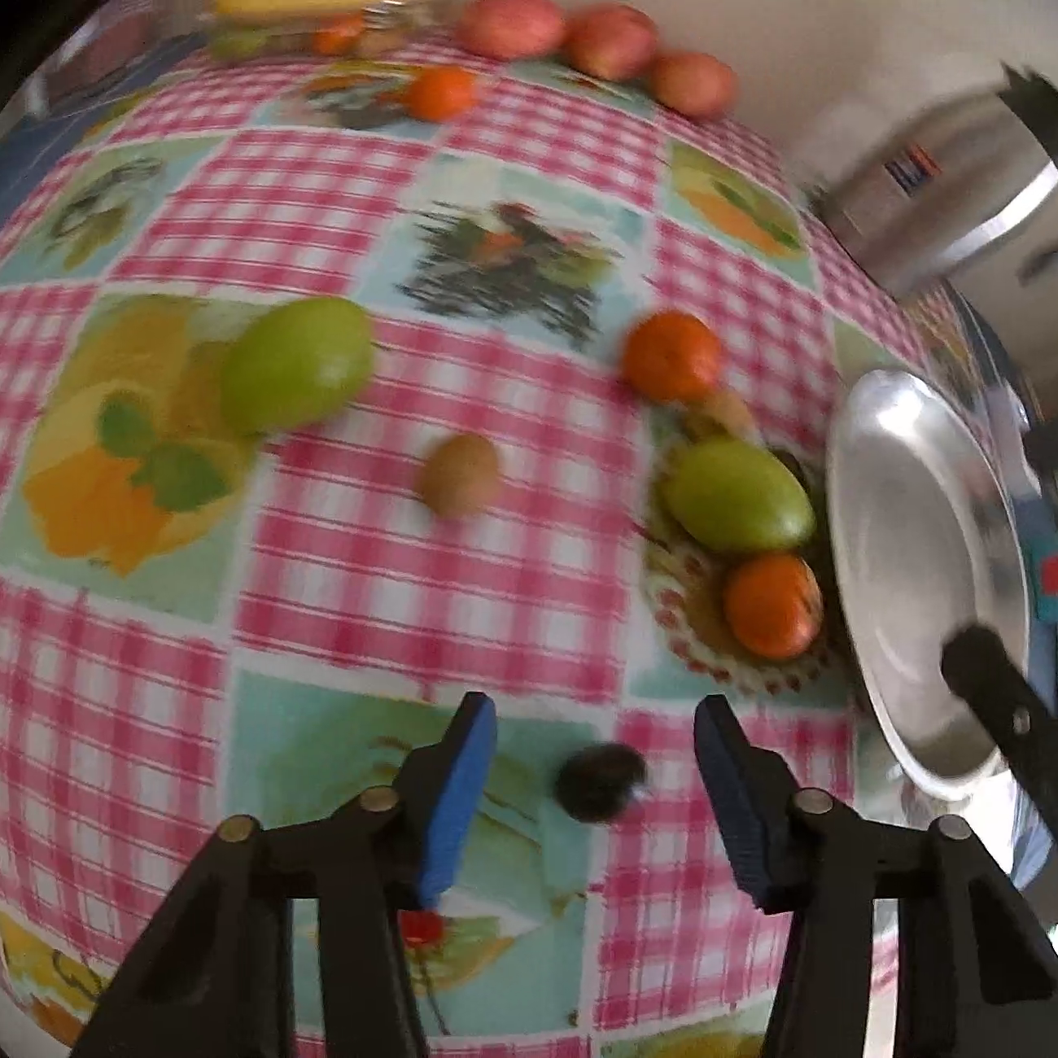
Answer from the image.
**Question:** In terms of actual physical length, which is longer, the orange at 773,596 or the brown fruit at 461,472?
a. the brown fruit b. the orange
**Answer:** b. the orange

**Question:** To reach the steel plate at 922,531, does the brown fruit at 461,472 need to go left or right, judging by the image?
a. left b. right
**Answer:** b. right

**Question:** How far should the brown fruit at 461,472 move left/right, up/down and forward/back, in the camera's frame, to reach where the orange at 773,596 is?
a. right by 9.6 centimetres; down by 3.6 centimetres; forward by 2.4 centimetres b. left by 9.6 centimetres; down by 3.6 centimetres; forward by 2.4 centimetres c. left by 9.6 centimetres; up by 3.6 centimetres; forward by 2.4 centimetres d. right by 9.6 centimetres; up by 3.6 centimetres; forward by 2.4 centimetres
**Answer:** a. right by 9.6 centimetres; down by 3.6 centimetres; forward by 2.4 centimetres

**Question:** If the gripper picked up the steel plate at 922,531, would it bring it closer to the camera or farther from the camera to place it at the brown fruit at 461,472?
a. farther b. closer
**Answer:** b. closer

